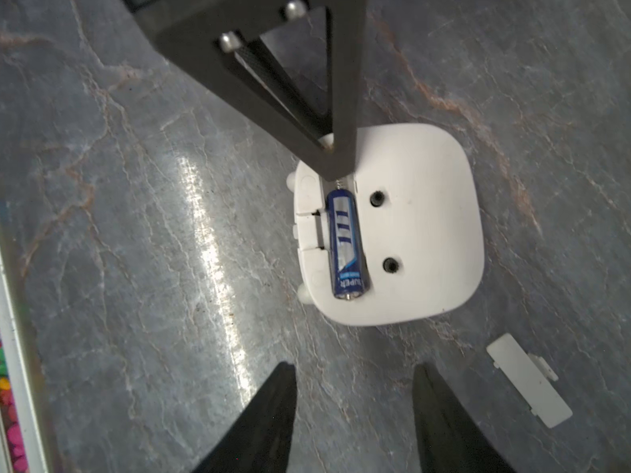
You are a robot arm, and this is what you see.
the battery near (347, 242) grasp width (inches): 0.5
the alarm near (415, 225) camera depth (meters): 0.126
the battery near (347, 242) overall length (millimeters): 47
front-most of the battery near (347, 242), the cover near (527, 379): battery
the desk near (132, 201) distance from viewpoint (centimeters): 15.9
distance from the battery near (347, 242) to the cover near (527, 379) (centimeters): 14.1
